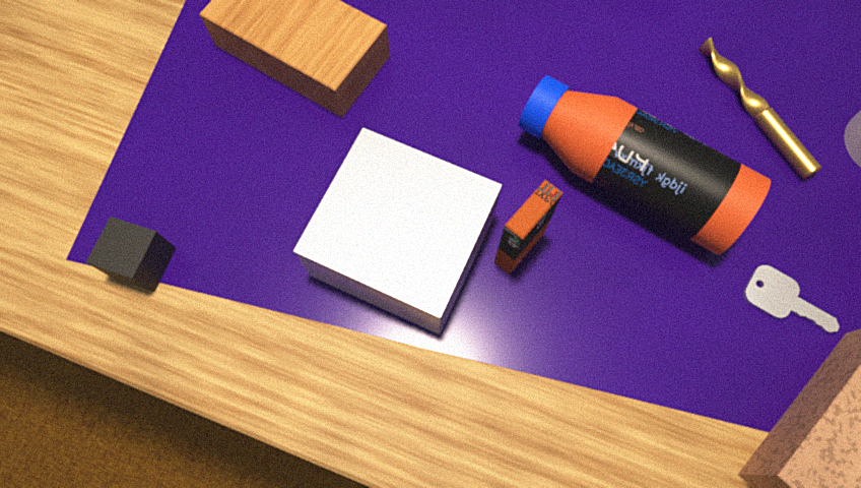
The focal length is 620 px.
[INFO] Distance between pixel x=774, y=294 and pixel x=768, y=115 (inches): 3.9
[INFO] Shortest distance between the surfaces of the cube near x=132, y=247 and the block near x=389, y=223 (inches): 2.8
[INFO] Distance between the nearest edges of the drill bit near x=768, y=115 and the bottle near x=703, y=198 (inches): 1.4
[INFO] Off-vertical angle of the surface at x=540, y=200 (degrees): 90
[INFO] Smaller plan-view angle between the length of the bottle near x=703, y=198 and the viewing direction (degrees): 55
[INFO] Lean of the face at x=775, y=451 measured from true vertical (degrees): 0
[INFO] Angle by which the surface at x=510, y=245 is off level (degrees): 90
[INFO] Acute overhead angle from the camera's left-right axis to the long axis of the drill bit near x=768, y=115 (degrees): 61
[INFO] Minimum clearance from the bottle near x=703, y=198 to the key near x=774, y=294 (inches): 0.9
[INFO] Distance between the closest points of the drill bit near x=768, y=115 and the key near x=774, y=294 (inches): 2.2
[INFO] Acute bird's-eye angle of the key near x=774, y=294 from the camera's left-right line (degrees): 34
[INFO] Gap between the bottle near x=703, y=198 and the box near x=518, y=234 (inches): 1.2
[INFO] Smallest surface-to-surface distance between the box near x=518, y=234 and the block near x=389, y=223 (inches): 0.4
